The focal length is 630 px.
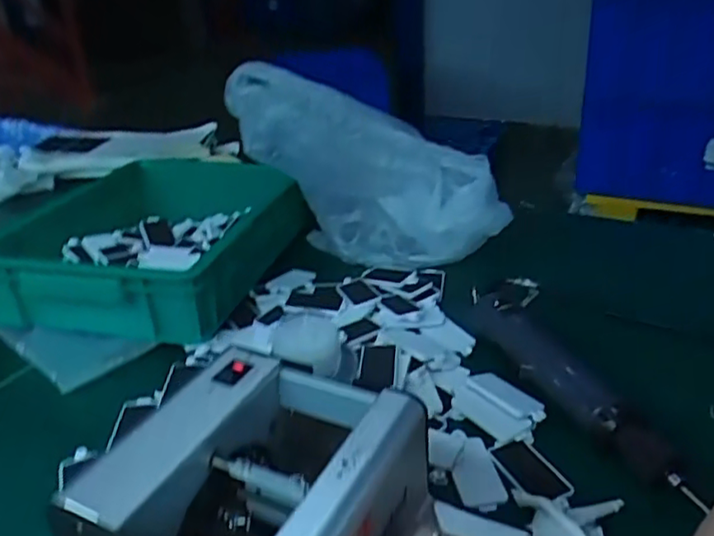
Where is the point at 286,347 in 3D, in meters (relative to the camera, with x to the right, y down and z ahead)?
(-0.042, 0.047, 0.375)

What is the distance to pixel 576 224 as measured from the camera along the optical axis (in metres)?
1.20

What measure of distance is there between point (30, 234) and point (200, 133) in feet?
1.59

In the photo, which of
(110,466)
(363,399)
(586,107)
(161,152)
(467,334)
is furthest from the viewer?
(586,107)

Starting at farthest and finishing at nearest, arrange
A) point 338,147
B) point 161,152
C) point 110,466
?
point 161,152
point 338,147
point 110,466

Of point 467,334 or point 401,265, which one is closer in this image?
point 467,334

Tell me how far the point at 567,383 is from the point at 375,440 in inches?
9.96

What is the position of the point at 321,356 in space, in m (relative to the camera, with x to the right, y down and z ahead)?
(-0.021, 0.053, 0.376)

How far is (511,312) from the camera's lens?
56.6cm

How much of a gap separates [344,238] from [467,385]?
0.28 meters

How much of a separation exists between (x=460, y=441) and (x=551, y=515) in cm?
10.9

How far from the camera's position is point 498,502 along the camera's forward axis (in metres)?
0.43

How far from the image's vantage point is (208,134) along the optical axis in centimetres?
108.7

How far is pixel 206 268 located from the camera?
1.907ft

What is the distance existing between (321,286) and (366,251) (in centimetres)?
8.0

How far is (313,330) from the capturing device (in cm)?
37.6

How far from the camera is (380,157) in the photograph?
67.1 cm

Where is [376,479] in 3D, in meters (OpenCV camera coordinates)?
(0.009, 0.093, 0.279)

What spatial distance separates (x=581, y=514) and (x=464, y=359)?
0.19 m

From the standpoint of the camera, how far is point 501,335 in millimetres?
562

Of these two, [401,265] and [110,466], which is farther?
[401,265]

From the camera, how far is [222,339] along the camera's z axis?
612 mm

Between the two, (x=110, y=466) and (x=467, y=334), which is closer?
(x=110, y=466)
